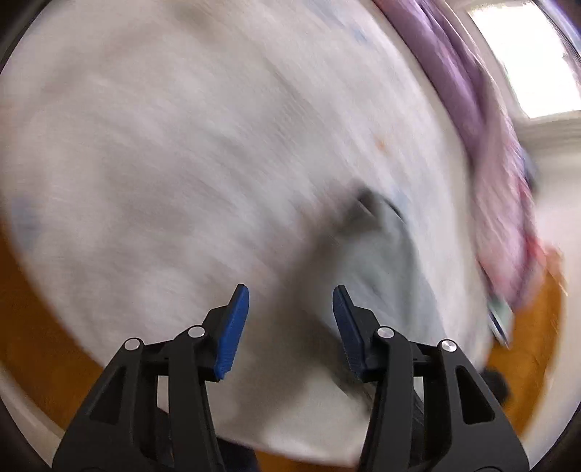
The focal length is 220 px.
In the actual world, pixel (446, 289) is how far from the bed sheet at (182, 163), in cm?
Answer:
54.5 cm
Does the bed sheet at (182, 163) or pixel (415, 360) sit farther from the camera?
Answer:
The bed sheet at (182, 163)
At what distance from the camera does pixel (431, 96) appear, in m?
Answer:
0.421 m
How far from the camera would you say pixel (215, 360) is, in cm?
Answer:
6.3 cm
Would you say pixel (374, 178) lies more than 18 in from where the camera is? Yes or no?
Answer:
No
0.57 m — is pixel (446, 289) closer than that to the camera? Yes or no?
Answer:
Yes
